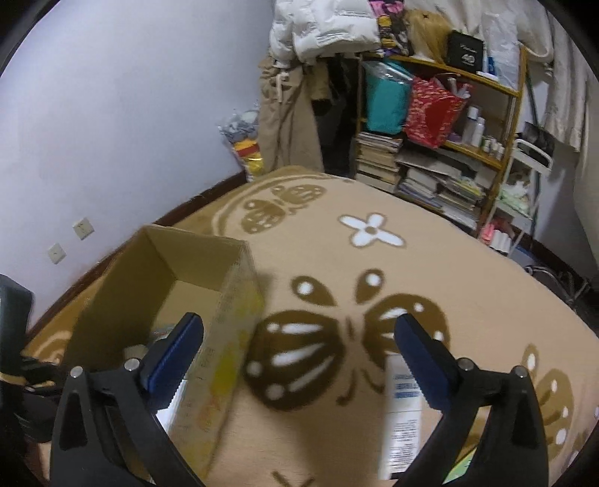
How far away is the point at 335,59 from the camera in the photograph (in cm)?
78.7

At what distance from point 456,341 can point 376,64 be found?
954 mm

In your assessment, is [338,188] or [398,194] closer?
[338,188]

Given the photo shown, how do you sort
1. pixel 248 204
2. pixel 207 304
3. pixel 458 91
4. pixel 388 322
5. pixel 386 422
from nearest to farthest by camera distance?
pixel 386 422 → pixel 388 322 → pixel 207 304 → pixel 248 204 → pixel 458 91

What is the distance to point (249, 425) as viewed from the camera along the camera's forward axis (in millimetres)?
180

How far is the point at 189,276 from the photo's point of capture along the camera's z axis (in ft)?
0.919

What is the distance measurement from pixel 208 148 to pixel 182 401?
119.7 cm

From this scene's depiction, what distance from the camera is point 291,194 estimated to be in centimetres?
46.5

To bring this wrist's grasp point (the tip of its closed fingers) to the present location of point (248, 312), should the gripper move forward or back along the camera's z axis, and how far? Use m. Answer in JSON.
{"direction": "forward", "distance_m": 0.096}

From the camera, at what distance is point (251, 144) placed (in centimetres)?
104.5

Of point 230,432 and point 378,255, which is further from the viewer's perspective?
point 378,255

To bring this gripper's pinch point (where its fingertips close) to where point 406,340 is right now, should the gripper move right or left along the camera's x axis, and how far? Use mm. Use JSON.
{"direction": "right", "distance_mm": 46}

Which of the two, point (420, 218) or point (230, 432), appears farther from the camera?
point (420, 218)

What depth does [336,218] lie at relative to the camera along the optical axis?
0.387 meters

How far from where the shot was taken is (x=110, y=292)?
0.183 meters

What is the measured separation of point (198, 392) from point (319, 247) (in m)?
0.253

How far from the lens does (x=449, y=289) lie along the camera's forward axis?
0.273 m

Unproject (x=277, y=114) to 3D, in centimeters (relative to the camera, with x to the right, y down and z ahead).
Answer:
(-9.7, -61.2, 91.6)

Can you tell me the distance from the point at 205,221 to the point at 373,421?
0.425 metres

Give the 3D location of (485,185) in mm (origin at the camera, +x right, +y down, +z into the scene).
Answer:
(829, -283, 749)

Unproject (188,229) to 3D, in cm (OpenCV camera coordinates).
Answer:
(-21.4, -3.9, 41.3)

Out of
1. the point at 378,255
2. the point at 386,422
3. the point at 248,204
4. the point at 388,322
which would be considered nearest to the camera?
the point at 386,422

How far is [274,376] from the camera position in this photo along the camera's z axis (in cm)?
21.6

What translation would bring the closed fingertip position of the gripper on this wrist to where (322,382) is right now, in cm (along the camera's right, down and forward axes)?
(2.4, 10.1, 8.1)

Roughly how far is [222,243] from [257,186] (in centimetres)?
33.4

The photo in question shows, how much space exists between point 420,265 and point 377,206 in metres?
0.150

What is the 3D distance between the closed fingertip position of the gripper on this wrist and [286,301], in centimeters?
15.2
